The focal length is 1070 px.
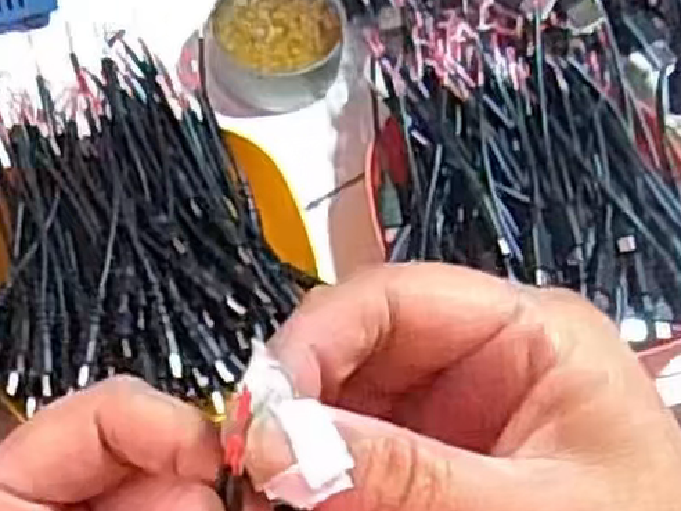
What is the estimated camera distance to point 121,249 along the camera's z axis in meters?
0.404

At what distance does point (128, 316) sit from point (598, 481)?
22.0cm

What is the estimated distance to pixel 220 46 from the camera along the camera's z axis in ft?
1.662

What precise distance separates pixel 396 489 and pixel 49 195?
0.265 m

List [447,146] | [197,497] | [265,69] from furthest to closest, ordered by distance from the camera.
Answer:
[265,69], [447,146], [197,497]

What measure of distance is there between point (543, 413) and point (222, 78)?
31.7cm

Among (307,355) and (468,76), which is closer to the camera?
(307,355)

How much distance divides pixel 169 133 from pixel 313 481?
0.900 feet

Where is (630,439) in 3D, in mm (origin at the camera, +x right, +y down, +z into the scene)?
(58, 37, 222)

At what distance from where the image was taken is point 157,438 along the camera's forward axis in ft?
0.707

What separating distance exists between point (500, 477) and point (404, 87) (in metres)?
0.279

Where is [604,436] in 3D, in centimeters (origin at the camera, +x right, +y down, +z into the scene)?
(5.3, 3.6, 22.1)

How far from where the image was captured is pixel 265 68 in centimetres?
50.8

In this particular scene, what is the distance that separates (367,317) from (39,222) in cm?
23.8

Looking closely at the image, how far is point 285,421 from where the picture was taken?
0.201 metres

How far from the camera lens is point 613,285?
42.9cm

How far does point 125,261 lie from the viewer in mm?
402

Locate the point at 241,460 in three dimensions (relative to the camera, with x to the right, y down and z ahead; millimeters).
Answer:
(-19, 39, 201)

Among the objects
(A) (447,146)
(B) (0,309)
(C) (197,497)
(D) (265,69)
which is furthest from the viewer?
(D) (265,69)

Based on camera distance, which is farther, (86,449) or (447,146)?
(447,146)

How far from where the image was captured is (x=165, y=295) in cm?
40.0

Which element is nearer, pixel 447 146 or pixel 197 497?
pixel 197 497

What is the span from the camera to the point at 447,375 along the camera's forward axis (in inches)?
9.30
